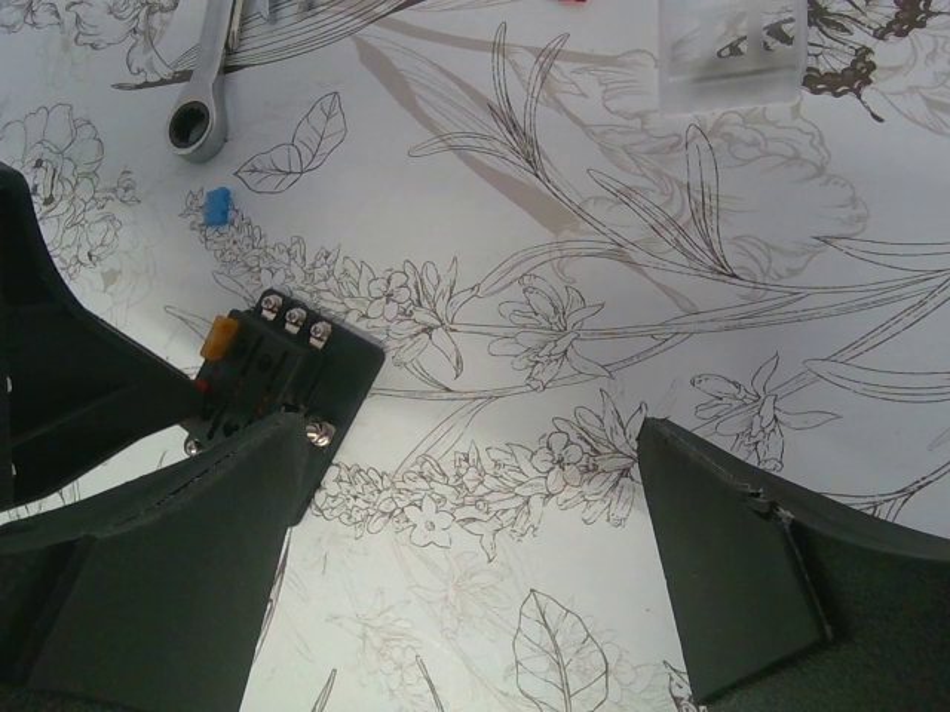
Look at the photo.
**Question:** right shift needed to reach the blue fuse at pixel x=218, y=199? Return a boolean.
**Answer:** False

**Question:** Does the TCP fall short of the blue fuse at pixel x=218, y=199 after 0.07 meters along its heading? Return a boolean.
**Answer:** True

